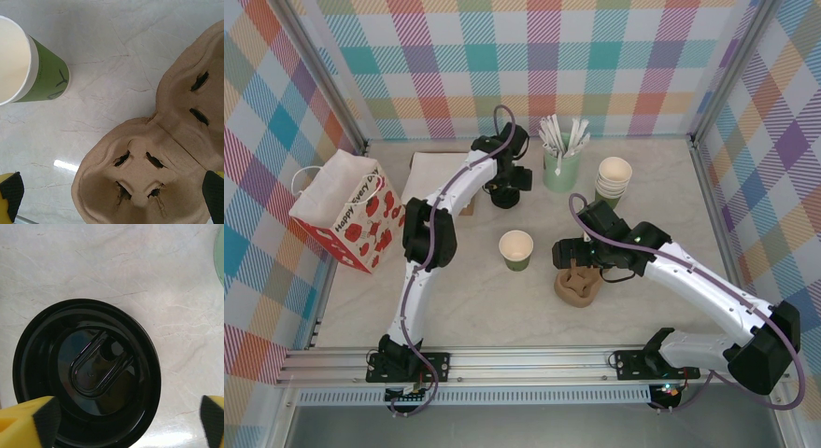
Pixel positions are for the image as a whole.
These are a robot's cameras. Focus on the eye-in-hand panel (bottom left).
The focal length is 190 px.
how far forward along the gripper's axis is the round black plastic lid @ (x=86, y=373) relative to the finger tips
0.045m.
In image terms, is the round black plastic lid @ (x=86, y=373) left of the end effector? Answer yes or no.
Yes.
